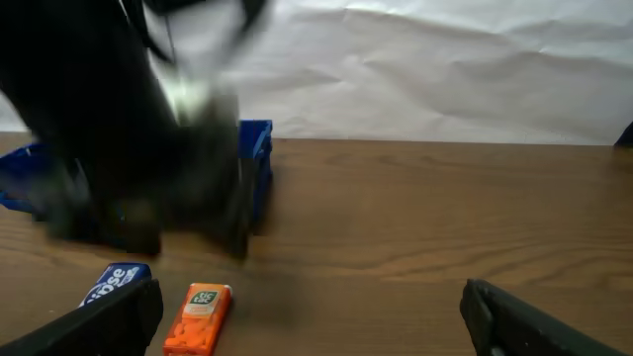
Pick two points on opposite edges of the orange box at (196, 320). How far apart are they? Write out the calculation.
True size ≈ 3.8 cm
Endpoints: (178, 313), (220, 329)
Size in pixels = sqrt((220 - 178)^2 + (329 - 313)^2) = 45 px
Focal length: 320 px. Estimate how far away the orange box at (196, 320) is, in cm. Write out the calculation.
Depth = focal length * true size / size in pixels = 320 * 3.8 / 45 = 27.0 cm
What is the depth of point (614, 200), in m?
0.441
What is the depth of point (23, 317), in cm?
28.2
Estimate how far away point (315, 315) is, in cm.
28.3
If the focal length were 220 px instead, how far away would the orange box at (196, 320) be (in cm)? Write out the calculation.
Depth = focal length * true size / size in pixels = 220 * 3.8 / 45 = 18.6 cm
